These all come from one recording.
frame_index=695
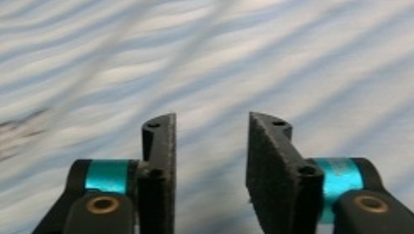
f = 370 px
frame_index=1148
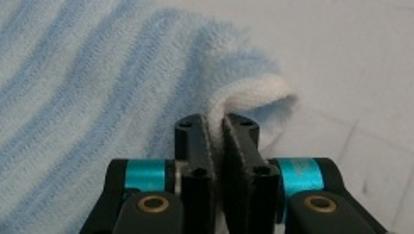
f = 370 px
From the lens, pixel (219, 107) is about 97 millimetres away.
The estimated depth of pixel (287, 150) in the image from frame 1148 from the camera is 114 millimetres.
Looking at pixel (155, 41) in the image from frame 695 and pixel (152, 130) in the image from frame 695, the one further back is pixel (155, 41) in the image from frame 695.
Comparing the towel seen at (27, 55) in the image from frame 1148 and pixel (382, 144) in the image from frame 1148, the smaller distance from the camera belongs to pixel (382, 144) in the image from frame 1148.
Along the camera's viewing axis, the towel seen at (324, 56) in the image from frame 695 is 158 millimetres out.
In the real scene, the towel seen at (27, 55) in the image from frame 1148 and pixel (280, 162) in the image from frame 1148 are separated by 109 millimetres, point to point.
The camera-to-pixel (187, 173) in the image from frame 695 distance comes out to 134 millimetres.
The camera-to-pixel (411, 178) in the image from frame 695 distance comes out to 126 millimetres.
